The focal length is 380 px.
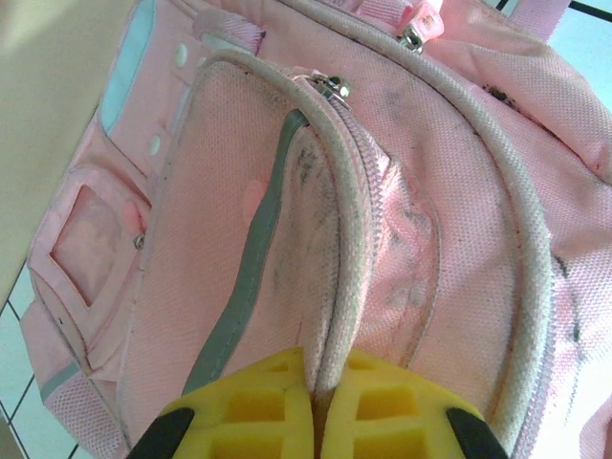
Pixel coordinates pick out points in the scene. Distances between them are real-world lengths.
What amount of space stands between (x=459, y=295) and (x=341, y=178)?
0.039 meters

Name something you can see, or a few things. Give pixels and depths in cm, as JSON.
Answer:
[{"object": "student bag", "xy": [449, 191], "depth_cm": 9.2}]

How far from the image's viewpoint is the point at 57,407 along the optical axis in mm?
279

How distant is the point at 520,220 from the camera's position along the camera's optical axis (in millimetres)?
84

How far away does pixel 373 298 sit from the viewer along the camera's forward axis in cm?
8.9

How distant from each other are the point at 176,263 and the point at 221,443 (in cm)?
10.8

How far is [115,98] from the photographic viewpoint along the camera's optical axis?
0.919 ft

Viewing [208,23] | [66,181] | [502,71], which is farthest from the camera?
[66,181]

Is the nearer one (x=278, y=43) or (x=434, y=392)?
(x=434, y=392)

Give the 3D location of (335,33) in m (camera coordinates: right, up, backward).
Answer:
(0.011, 0.070, -0.134)

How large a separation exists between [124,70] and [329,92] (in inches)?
9.43

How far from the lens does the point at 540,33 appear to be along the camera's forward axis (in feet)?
0.673

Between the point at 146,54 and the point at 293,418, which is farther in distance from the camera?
the point at 146,54

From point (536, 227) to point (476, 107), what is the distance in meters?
0.033

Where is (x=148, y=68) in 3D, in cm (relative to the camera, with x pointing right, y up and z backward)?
(-10.9, 11.4, -26.2)

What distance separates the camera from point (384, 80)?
115 mm

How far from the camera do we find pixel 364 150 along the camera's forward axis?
0.085m

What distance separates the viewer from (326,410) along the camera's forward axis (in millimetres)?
67
